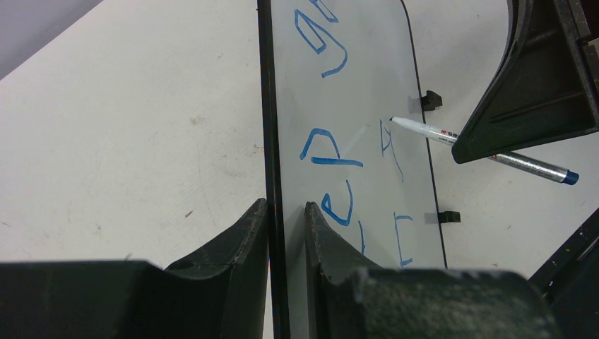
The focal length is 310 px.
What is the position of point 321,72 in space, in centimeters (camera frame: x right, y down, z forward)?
(1.4, -6.1, 18.3)

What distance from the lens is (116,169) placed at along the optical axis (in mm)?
419

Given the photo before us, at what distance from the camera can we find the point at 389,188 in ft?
0.80

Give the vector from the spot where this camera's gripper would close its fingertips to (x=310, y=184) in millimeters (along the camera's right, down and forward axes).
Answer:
(11, -11, 3)

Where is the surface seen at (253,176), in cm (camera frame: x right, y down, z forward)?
(-5.9, 0.4, 40.7)

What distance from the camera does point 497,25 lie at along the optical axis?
0.43 m

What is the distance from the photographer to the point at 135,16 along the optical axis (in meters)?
0.46

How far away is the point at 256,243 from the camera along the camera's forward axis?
91 millimetres

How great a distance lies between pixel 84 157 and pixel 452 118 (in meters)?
0.51

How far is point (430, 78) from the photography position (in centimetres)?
41.9

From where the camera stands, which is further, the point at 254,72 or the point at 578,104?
the point at 254,72

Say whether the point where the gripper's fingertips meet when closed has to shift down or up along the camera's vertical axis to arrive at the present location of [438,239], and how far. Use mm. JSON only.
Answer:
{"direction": "down", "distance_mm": 58}

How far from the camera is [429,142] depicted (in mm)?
402

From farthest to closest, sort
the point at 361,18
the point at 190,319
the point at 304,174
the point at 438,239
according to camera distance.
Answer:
the point at 438,239 → the point at 361,18 → the point at 304,174 → the point at 190,319

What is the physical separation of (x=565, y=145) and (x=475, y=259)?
192 millimetres

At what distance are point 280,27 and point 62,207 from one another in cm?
42.3

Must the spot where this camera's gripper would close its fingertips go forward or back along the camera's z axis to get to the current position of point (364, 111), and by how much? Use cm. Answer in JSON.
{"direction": "forward", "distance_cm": 7.7}

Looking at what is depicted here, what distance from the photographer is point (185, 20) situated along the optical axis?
1.494 feet

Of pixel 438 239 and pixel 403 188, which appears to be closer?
pixel 403 188

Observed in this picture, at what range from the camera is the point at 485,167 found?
0.39 meters

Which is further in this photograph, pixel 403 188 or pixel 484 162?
pixel 484 162

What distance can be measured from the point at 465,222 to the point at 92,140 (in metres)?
0.52

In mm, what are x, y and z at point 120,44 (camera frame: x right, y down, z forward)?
(-267, -194, 454)

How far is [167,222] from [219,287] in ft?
1.28

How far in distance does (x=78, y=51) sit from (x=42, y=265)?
555 millimetres

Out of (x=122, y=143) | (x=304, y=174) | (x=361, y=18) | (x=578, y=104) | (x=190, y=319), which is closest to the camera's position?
(x=190, y=319)

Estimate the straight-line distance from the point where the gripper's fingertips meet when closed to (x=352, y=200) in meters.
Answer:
0.05
